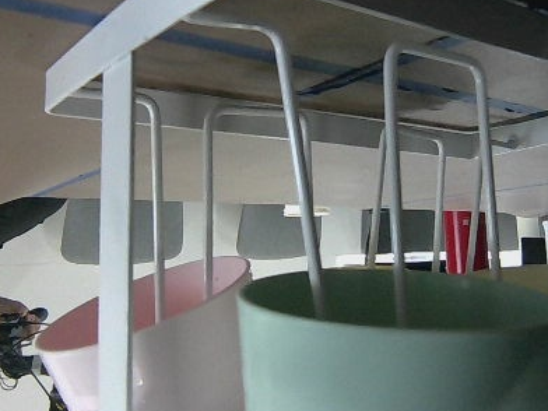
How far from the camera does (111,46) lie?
6.75 inches

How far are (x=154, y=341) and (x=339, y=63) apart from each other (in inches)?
4.28

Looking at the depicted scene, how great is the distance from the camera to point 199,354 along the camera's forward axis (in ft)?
0.68

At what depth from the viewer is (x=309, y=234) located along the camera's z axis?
155mm

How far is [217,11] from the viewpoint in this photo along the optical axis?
0.17 metres

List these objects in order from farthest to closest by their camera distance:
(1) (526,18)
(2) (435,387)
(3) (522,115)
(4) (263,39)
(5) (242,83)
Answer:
(3) (522,115) → (5) (242,83) → (4) (263,39) → (1) (526,18) → (2) (435,387)

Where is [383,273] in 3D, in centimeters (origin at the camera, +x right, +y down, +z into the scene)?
(3.0, 1.8, 17.7)

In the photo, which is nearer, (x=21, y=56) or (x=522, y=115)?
(x=21, y=56)

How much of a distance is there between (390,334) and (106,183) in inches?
3.52

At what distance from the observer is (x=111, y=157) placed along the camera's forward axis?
17.3 centimetres

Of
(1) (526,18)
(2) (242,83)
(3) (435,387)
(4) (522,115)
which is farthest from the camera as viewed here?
(4) (522,115)

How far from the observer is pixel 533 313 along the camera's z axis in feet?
0.51

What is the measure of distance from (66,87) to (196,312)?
0.08 meters

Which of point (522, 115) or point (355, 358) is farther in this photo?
point (522, 115)

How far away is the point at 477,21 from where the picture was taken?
0.509 feet

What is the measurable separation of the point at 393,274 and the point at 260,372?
0.171 feet

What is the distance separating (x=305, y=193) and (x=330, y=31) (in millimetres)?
60

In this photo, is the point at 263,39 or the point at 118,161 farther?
the point at 263,39

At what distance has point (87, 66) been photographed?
18.7cm

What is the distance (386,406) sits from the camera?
12.2 cm

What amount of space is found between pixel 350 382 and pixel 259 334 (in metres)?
0.02

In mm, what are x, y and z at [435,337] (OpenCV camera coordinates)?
(30, 24, 119)

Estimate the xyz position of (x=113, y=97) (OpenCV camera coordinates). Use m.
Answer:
(-0.042, -0.028, 0.172)
